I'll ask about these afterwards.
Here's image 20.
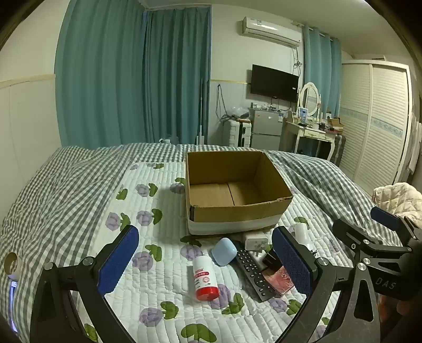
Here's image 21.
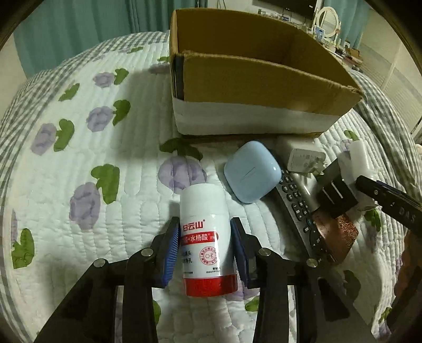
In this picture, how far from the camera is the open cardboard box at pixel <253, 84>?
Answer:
0.096 meters
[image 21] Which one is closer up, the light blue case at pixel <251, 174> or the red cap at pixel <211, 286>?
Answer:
The red cap
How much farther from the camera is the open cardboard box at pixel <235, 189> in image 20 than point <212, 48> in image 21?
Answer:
0.259 meters
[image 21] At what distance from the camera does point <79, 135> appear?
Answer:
0.146 meters
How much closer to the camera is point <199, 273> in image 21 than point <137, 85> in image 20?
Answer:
1.610 meters
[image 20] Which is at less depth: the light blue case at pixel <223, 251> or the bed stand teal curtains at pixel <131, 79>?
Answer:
The light blue case
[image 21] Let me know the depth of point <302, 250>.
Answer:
0.122 meters
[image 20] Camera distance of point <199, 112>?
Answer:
2.133 meters
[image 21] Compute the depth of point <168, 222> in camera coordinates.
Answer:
0.120 meters
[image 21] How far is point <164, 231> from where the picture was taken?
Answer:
0.116 meters
